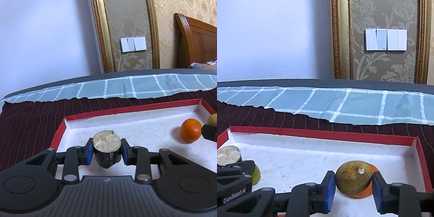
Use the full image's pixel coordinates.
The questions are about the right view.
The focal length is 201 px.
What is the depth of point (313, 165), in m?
0.28
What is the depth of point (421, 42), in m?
0.76
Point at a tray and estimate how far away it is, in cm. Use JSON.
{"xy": [421, 166], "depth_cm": 23.6}
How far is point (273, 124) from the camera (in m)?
0.38
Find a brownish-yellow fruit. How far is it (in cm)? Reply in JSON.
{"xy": [353, 180], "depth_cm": 13.3}
